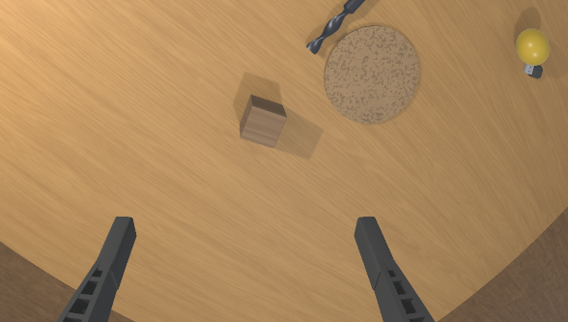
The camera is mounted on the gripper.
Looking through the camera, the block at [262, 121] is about 33 cm away.
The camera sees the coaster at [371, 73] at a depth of 35 cm.
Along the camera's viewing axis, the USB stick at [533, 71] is 37 cm out.
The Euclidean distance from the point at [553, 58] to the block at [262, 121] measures 39 cm.
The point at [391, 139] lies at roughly 40 cm from the camera.
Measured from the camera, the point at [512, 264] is 203 cm away.
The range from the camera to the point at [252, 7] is 31 cm.
